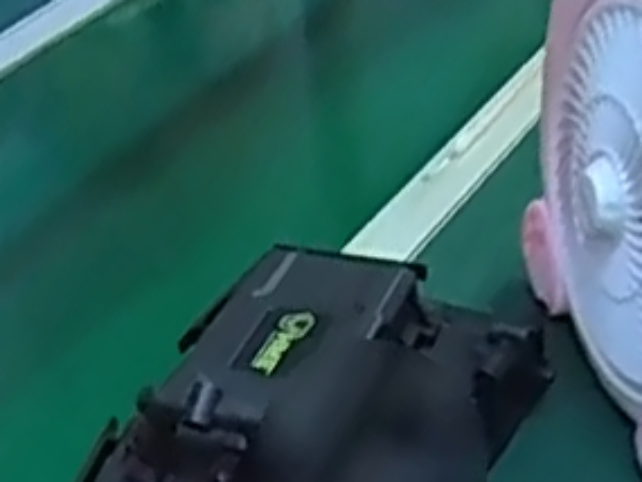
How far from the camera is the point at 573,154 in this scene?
2.217 feet

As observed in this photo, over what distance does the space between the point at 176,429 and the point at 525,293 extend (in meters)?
0.257

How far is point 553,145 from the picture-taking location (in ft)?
2.351

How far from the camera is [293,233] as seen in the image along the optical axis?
2239 mm

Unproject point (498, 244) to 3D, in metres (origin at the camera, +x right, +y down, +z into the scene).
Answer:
(0.123, 0.003, 0.954)

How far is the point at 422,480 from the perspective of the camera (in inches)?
24.38

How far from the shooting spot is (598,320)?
662 millimetres

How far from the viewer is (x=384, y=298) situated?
66.6 cm

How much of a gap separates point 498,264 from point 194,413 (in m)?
0.424

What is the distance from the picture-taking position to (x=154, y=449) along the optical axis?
598mm

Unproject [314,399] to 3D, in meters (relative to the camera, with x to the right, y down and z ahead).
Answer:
(-0.003, 0.073, 0.620)

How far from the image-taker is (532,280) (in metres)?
0.758

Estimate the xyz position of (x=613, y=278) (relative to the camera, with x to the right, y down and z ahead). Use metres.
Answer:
(0.135, 0.018, 0.638)

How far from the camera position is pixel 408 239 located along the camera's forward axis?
91.1 cm
